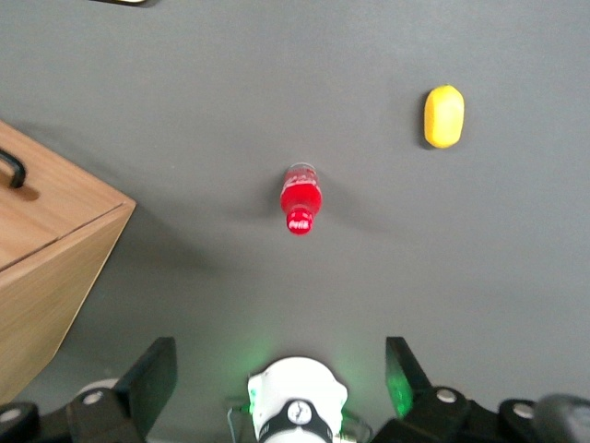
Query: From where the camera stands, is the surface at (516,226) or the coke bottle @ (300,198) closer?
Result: coke bottle @ (300,198)
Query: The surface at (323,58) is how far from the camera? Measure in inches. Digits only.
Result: 19.0
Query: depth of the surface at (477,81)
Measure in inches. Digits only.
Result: 19.3
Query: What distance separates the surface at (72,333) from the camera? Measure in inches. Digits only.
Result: 25.3
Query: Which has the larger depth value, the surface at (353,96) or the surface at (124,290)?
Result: surface at (124,290)
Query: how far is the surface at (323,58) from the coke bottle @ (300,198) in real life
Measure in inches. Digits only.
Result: 8.3
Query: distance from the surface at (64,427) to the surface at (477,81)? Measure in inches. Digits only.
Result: 22.1
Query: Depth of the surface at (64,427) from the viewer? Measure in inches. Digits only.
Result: 3.6
